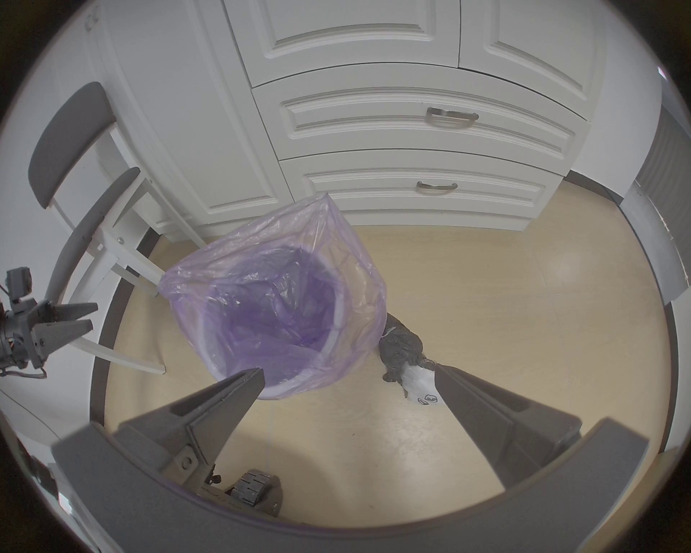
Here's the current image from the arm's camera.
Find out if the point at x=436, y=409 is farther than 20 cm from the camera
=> yep
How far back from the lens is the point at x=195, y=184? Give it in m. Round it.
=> 0.45 m
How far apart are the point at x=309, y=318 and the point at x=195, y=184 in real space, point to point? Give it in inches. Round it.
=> 23 in
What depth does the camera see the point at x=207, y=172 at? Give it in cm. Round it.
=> 42 cm
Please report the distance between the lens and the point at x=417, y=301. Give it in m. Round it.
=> 0.46 m
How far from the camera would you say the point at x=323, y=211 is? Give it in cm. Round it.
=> 25 cm
